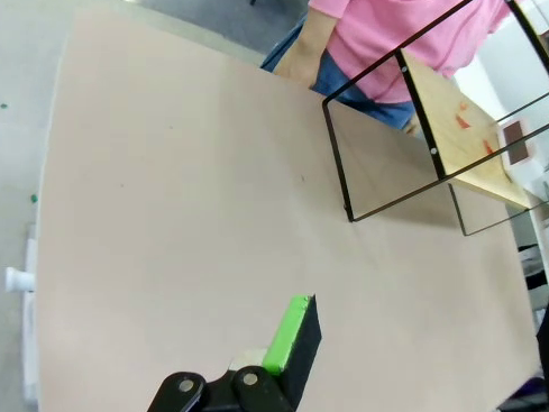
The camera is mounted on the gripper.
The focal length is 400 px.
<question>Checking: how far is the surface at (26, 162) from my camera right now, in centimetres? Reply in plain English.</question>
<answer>Measured from the camera, the surface at (26, 162) is 106.1 centimetres away.</answer>
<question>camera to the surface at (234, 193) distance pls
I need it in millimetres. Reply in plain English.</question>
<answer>The surface at (234, 193) is at a depth of 494 millimetres.</answer>
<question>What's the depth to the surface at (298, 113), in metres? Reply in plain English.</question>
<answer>Relative to the camera, the surface at (298, 113) sits at a depth of 0.632 metres.</answer>
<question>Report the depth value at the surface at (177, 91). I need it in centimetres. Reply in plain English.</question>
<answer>The camera sees the surface at (177, 91) at a depth of 49.6 centimetres.</answer>
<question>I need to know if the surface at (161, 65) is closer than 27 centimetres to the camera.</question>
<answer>No.</answer>
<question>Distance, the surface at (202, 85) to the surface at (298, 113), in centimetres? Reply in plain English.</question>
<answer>The actual distance between the surface at (202, 85) and the surface at (298, 113) is close to 17.2 centimetres.</answer>
